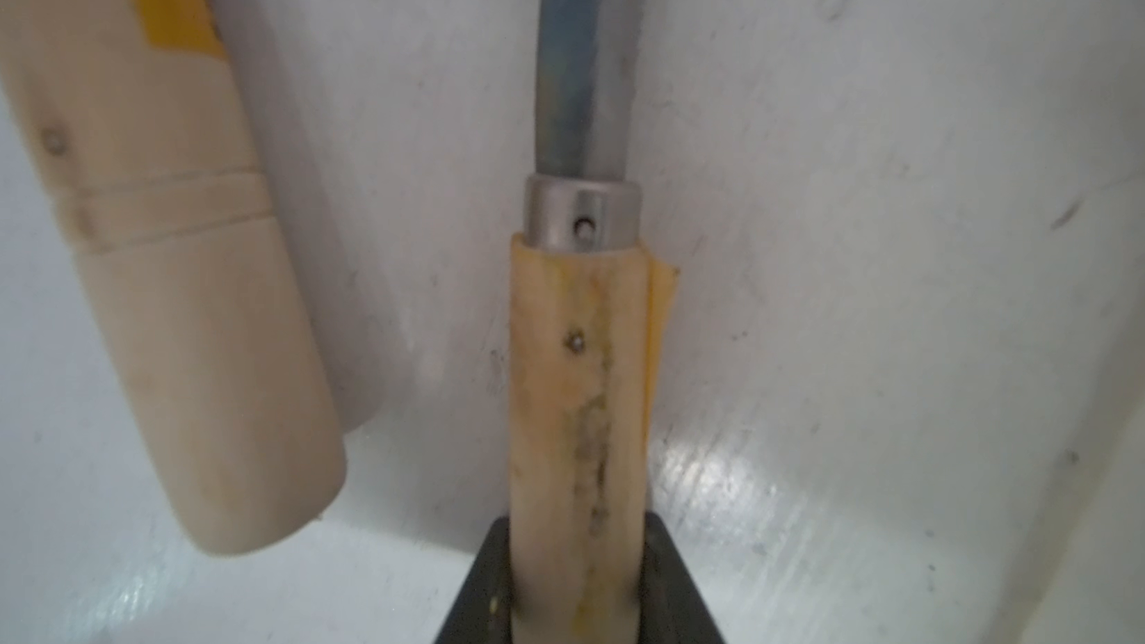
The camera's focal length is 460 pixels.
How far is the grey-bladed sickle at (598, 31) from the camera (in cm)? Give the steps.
Physical span: about 1.3 cm
Edge pixels: (540, 26), (638, 36)
Span in the image = sqrt((638 - 540)^2 + (36 - 26)^2) = 99 px
Depth = focal length * physical span / span in the image = 460 * 1.3 / 99 = 6.0 cm
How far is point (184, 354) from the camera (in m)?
0.062
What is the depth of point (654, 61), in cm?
7.1
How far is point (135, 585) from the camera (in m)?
0.097
